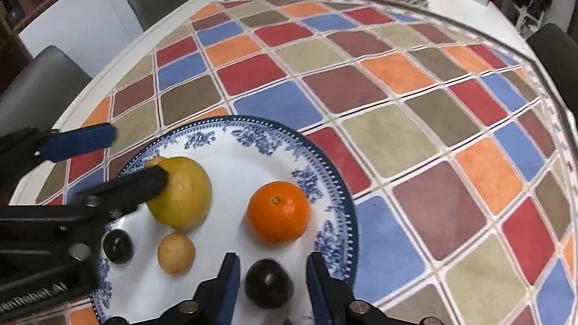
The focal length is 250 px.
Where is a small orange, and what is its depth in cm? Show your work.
Position in the image: (279, 208)
Endpoints: (262, 185), (296, 239)
Span in pixels = √((296 - 262)² + (239 - 185)²) = 64 px
Physical span ≈ 3.9 cm
Depth = focal length · physical span / span in pixels = 250 · 3.9 / 64 = 15.2 cm
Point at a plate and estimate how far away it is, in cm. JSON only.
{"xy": [243, 153], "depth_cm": 20.4}
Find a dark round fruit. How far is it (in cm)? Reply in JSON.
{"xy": [118, 245], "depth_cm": 16.3}
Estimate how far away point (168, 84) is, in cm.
28.9
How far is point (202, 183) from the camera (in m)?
0.160
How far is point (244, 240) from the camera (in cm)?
17.3
